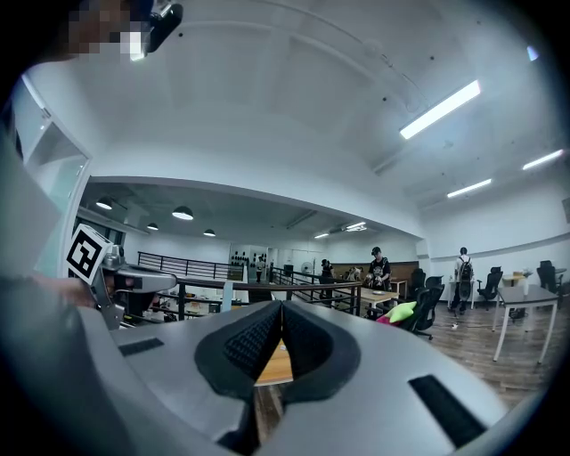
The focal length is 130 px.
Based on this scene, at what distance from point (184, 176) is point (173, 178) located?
0.152 meters

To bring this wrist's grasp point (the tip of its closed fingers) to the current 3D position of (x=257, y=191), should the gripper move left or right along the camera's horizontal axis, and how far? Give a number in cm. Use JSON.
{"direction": "left", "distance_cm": 33.3}

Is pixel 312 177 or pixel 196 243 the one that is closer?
pixel 312 177

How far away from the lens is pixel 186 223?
5.484 m

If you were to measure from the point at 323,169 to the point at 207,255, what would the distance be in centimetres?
610.7

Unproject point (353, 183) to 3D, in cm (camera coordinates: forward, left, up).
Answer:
(234.8, -132.3, 95.7)

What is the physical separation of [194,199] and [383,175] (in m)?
6.097

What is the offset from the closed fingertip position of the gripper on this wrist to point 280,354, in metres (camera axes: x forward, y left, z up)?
(0.478, 0.013, -0.609)

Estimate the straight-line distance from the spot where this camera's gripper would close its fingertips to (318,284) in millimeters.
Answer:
1889

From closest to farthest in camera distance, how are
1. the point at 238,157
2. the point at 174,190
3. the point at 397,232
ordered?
the point at 238,157
the point at 397,232
the point at 174,190

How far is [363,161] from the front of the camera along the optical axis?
2.603m

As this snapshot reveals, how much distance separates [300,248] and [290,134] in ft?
19.479

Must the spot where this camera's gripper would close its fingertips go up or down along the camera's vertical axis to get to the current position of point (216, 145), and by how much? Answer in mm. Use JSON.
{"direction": "up", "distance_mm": 1275}

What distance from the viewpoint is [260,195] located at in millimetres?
1737

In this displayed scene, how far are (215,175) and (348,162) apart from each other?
2.485m

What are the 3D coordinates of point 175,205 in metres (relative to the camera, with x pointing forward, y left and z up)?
(4.778, 4.653, 1.206)

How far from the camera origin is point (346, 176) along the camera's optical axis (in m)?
2.318

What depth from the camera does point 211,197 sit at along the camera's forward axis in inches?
172.93

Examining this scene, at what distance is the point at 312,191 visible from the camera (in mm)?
1939

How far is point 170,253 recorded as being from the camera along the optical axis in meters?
5.103

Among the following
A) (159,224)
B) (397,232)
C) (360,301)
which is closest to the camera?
(360,301)

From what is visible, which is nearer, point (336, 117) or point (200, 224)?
point (336, 117)

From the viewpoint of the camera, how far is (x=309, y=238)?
291.11 inches

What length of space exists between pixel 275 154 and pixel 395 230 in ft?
10.339

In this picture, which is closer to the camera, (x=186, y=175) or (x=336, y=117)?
(x=186, y=175)

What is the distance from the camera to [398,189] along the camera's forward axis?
10.032 ft

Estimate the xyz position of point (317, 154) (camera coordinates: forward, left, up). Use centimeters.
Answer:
(216.1, -58.6, 140.8)
